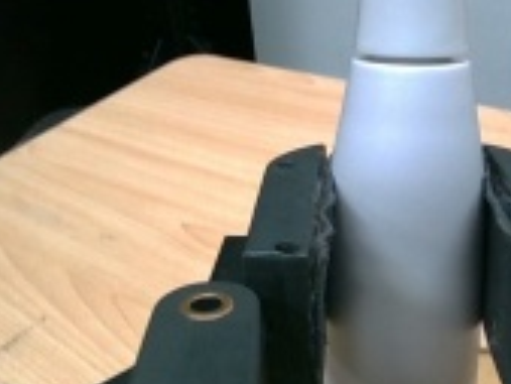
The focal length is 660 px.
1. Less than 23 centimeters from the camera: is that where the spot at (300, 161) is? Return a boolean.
true
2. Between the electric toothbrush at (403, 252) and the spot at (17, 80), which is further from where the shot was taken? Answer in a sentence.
Of the spot at (17, 80) and the electric toothbrush at (403, 252), the one sitting further away is the spot at (17, 80).
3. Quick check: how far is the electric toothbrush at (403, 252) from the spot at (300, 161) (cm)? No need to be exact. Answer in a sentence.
The estimated distance from the spot at (300, 161) to the electric toothbrush at (403, 252) is 2 centimeters.
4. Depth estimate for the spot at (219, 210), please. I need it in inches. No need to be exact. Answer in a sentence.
Relative to the camera, the spot at (219, 210) sits at a depth of 14 inches.
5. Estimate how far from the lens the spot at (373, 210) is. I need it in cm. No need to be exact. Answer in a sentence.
The spot at (373, 210) has a depth from the camera of 9 centimeters.
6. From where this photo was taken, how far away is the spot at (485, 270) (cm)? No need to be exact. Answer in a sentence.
The spot at (485, 270) appears at a camera distance of 10 centimeters.
